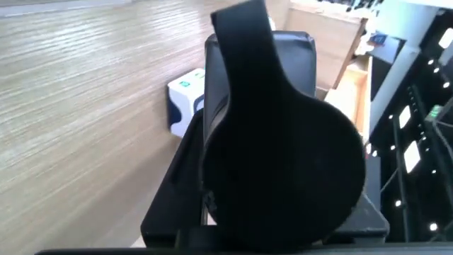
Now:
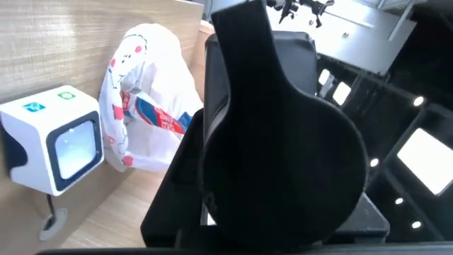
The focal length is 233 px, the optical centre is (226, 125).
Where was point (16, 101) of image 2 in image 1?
[175, 81]
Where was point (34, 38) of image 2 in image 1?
[183, 38]
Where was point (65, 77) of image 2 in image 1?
[195, 63]
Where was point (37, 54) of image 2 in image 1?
[184, 49]
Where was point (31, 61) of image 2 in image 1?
[181, 54]
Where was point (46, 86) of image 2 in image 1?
[187, 69]
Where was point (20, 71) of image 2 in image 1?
[176, 61]
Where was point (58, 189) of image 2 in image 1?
hidden
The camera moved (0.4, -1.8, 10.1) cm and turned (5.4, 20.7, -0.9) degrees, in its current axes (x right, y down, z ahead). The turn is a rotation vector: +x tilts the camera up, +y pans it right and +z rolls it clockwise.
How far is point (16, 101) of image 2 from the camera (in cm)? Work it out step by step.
Match in image 1: (175, 81)
Lens distortion: small
Without the rotation = (175, 81) rotated by (-5.4, -20.7, 0.9) degrees = (77, 97)
Parallax in x = 77 - 16 = 61 px
Pixels from centre = 77 - 226 = -149 px
Depth = (focal length × move right - pixels from centre × move ahead) / parallax = (233 × 0.4 - (-149) × 10.1) / 61 = (93.2 - (-1504.9)) / 61 = 1598.1 / 61 = 26.2 cm
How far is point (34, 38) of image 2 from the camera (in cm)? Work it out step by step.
Match in image 1: (183, 38)
Lens distortion: small
Without the rotation = (183, 38) rotated by (-5.4, -20.7, 0.9) degrees = (90, 50)
Parallax in x = 90 - 34 = 56 px
Pixels from centre = 90 - 226 = -136 px
Depth = (focal length × move right - pixels from centre × move ahead) / parallax = (233 × 0.4 - (-136) × 10.1) / 56 = (93.2 - (-1373.6)) / 56 = 1466.8 / 56 = 26.2 cm
